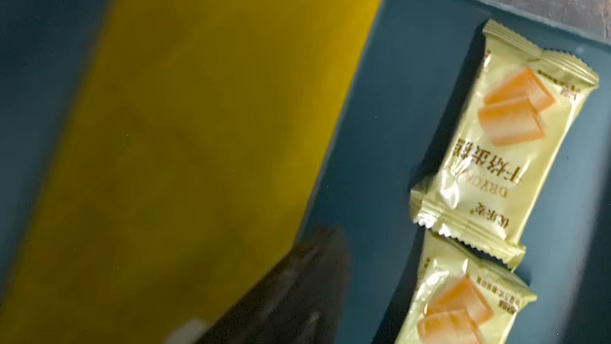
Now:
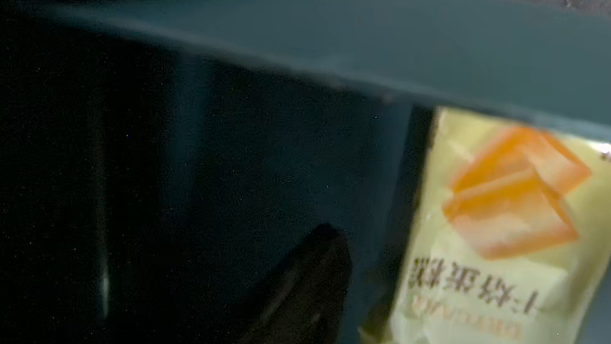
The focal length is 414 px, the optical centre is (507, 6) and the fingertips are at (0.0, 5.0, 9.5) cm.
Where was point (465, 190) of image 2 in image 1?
[491, 104]
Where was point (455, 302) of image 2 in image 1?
[474, 171]
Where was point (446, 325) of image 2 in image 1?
[466, 184]
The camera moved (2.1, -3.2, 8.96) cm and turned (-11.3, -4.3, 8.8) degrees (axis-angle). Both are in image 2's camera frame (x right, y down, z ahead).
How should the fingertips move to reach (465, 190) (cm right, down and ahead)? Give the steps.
In image 1: (491, 104)
Lens distortion: small
Without the rotation = (491, 104) rotated by (11.3, 4.3, -8.8) degrees = (531, 20)
Shift in y = 20 − 190 = -170 px
Pixels from centre = 20 − 6 = 14 px
Depth = (focal length × move down − pixels from centre × move ahead) / shift = (414 × (-3.2) − 14 × 8.96) / (-170) = (-1324.8 − 125.44) / (-170) = -1450.24 / (-170) = 8.5 cm
Right of the camera ≈ -0.9 cm
Down from the camera ≈ 3.5 cm
From the fingertips = (right, down, depth) − fingertips = (-0.9, 3.5, 8.5) − (0.0, 5.0, 9.5) = (-0.9, -1.5, -1.0) cm
If I closed now, would that point be between the fingertips? no
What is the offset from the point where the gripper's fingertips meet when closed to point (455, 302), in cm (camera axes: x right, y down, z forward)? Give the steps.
In image 1: (474, 171)
Lens distortion: small
Without the rotation = (474, 171) rotated by (11.3, 4.3, -8.8) degrees = (524, 83)
Shift in y = 83 − 302 = -219 px
Pixels from centre = 83 − 6 = 77 px
Depth = (focal length × move down − pixels from centre × move ahead) / shift = (414 × (-3.2) − 77 × 8.96) / (-219) = (-1324.8 − 689.92) / (-219) = -2014.72 / (-219) = 9.2 cm
Right of the camera ≈ -1.2 cm
Down from the camera ≈ 6.1 cm
From the fingertips = (right, down, depth) − fingertips = (-1.2, 6.1, 9.2) − (0.0, 5.0, 9.5) = (-1.2, 1.1, -0.3) cm
If I closed now, would that point be between the fingertips? yes
